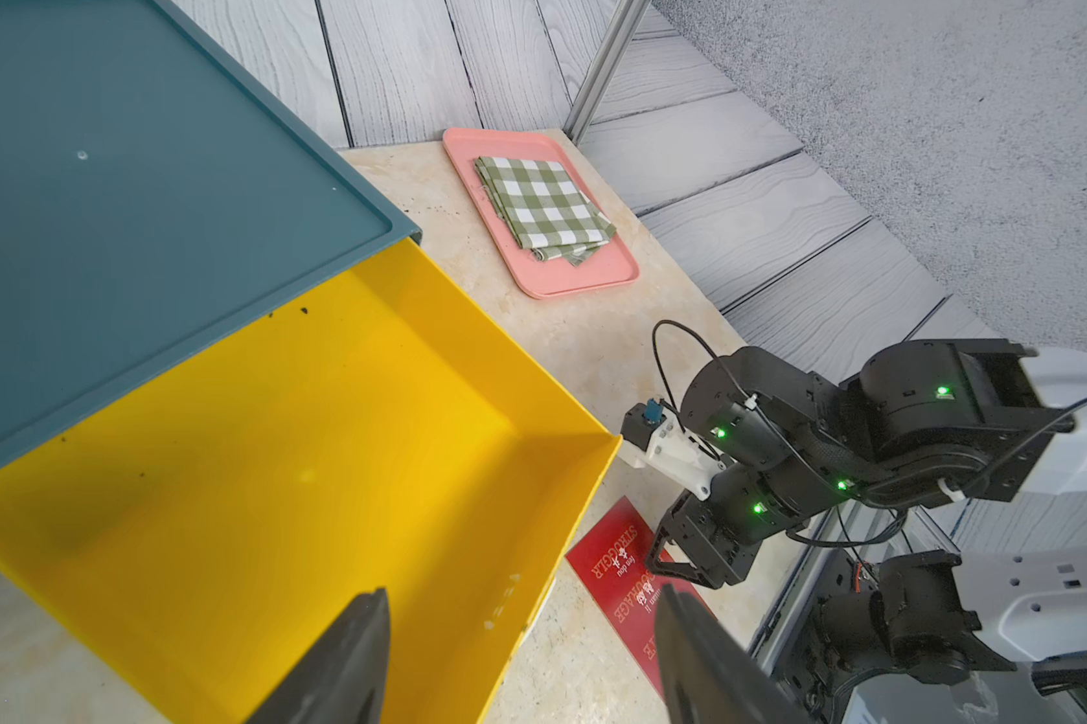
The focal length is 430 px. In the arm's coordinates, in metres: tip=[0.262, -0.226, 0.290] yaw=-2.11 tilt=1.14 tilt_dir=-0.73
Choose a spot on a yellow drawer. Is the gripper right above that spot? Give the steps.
Yellow drawer: pixel (278, 451)
Spot straight below the gripper: (442, 635)
Offset right in the picture ~ -0.074 m
Offset up in the picture ~ 0.081 m
Picture right, in the arm's axes = (cos(yaw), sin(yaw)) = (cos(-2.11), sin(-2.11)) = (-0.513, -0.858)
Picture up, in the arm's axes = (-sin(yaw), cos(yaw)) = (0.858, -0.513)
Move = offset right * picture right + offset up * picture up = -0.074 * (-0.513, -0.858) + 0.081 * (0.858, -0.513) = (0.107, 0.022) m
Goal = tip + move = (0.262, -0.226) + (0.107, 0.022) = (0.369, -0.204) m
Length of the move = sqrt(0.107**2 + 0.022**2) = 0.109 m
Lined up (within 0.02 m)? 0.109 >= 0.02, so no
